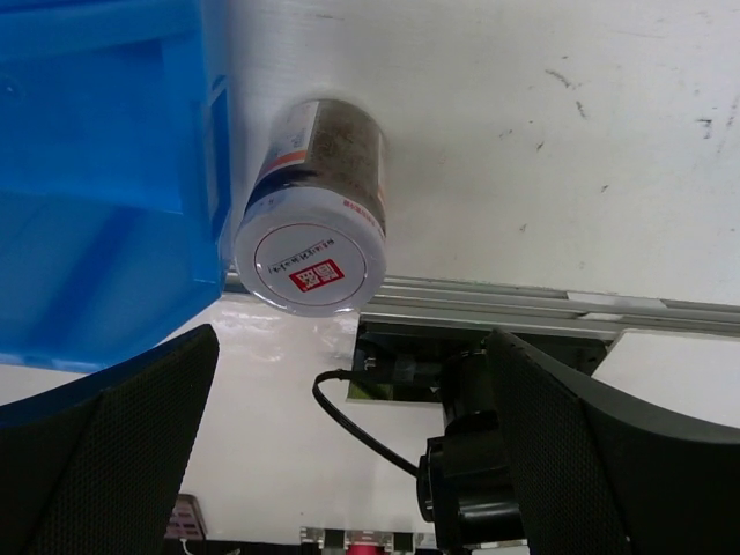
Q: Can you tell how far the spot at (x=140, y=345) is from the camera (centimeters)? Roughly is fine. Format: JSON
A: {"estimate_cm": 21}
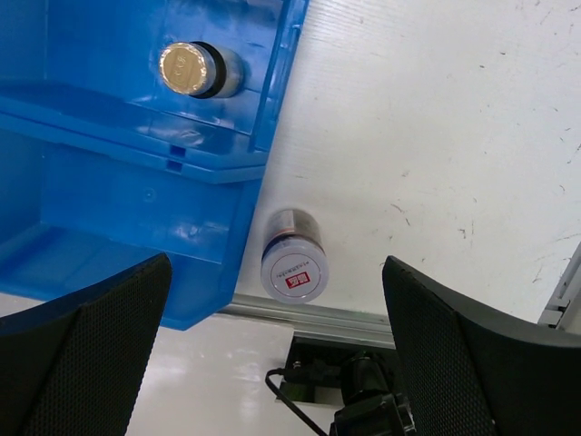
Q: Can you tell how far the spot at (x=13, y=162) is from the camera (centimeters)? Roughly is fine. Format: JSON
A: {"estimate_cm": 32}
